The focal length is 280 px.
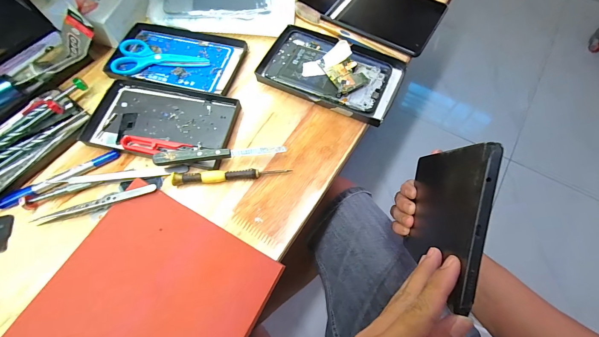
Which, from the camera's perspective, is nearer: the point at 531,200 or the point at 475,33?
the point at 531,200

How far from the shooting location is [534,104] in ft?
3.765

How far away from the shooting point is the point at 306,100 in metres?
0.366

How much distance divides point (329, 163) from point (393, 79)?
5.96 inches

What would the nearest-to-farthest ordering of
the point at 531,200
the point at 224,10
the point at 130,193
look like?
the point at 130,193 < the point at 224,10 < the point at 531,200

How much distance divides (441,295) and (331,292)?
12.01 inches

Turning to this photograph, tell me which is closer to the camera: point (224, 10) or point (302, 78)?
point (302, 78)

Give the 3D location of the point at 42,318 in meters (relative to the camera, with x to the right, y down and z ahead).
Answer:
(-0.237, 0.137, 0.256)

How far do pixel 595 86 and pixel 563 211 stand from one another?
59.0cm

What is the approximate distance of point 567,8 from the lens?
1.229m

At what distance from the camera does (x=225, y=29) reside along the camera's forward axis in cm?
40.2

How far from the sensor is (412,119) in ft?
3.929

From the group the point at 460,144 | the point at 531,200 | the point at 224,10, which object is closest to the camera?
the point at 224,10

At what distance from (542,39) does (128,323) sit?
5.288ft

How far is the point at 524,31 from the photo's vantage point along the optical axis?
1.184 metres

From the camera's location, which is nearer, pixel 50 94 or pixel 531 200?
pixel 50 94

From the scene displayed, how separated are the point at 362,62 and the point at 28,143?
0.420 m

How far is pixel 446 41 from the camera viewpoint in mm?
1299

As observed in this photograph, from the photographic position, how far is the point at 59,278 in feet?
0.893

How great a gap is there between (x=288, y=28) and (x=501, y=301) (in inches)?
16.54

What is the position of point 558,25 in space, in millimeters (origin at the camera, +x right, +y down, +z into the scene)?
(1069, -591, 1150)

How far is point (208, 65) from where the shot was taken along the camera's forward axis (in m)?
0.383

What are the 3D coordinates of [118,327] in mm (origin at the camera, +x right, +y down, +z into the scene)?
(-165, 146, 255)
